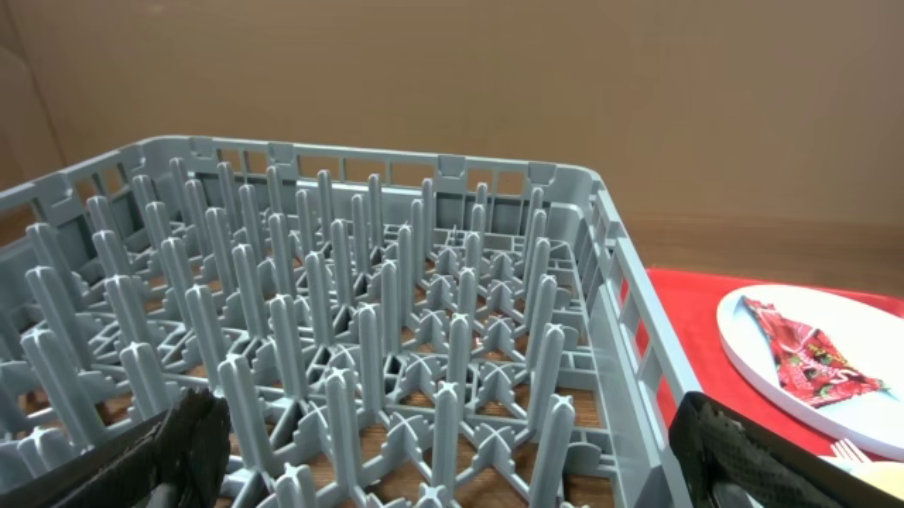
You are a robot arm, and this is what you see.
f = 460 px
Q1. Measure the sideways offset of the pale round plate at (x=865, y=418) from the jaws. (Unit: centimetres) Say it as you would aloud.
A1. twenty-eight centimetres to the right

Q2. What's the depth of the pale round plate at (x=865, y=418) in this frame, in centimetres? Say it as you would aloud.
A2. thirty-one centimetres

